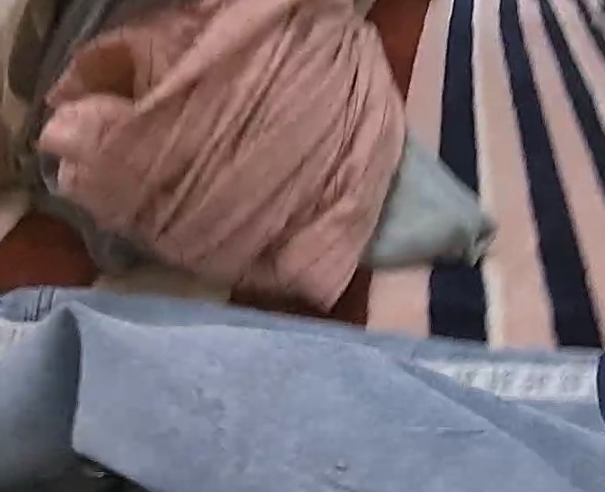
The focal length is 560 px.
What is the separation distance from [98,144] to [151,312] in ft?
0.281

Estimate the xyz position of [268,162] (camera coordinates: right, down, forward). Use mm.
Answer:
(-17, -39, 265)

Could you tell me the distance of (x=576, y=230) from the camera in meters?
0.354

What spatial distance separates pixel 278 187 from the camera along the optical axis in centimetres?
27.0

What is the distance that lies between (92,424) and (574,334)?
270mm

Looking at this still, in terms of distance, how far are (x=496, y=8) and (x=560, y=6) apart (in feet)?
0.488

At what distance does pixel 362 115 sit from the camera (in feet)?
1.033

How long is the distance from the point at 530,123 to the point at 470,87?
77 millimetres

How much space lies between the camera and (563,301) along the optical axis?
0.300 m

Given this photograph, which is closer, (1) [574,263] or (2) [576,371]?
(2) [576,371]

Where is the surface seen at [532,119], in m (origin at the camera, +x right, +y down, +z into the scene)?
(0.211, -0.117, 0.474)

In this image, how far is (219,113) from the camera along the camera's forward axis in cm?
25.7

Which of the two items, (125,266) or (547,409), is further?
(125,266)

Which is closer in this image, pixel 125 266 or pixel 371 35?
pixel 125 266

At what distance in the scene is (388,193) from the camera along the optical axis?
33.9 centimetres

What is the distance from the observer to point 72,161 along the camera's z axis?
236 millimetres

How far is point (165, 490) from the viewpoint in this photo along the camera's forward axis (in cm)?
8.0

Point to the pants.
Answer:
(340, 478)
